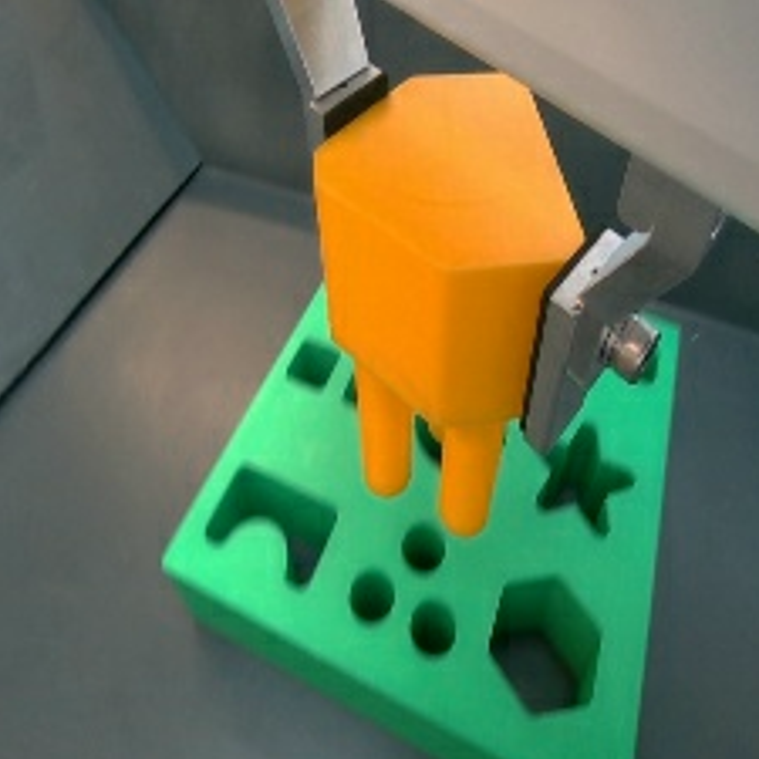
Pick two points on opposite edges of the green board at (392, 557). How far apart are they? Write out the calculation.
True span ≈ 24.0 cm
Opposite edges: (175, 534), (651, 586)
Span in pixels = sqrt((651 - 175)^2 + (586 - 534)^2) = 479 px
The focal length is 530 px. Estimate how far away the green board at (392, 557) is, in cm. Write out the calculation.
Depth = focal length * true span / span in pixels = 530 * 24.0 / 479 = 26.6 cm
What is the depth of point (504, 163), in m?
0.136
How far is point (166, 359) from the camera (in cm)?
39.5
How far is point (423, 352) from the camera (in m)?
0.134
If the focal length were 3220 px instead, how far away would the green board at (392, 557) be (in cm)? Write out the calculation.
Depth = focal length * true span / span in pixels = 3220 * 24.0 / 479 = 161.3 cm
